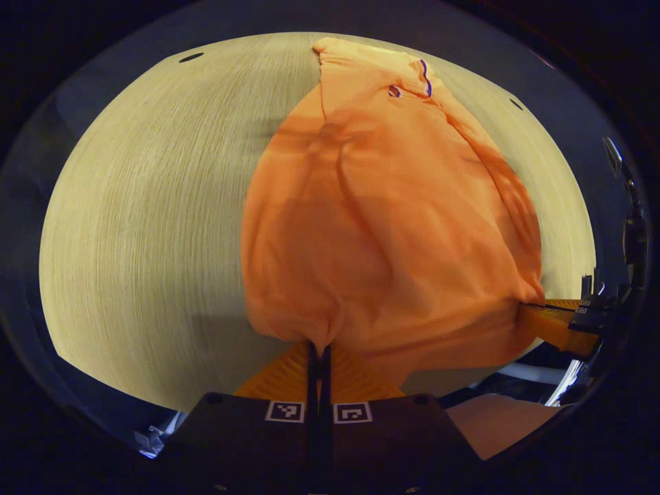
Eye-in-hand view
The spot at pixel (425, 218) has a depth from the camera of 0.15 meters.
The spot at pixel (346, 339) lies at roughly 0.13 meters from the camera.
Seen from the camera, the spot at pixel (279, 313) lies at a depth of 0.13 meters.
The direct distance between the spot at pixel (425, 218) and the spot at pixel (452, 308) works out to 0.08 meters.
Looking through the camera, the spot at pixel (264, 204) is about 0.15 meters away.
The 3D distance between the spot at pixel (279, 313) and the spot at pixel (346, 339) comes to 0.05 meters.
